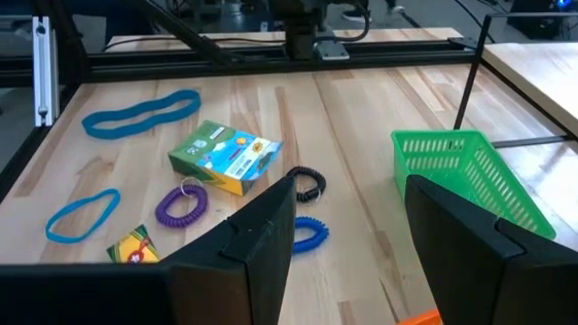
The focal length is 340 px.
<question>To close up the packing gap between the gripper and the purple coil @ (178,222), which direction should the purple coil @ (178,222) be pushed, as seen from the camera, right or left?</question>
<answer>right</answer>
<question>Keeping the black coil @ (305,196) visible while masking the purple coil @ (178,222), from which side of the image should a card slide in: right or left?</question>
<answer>left</answer>
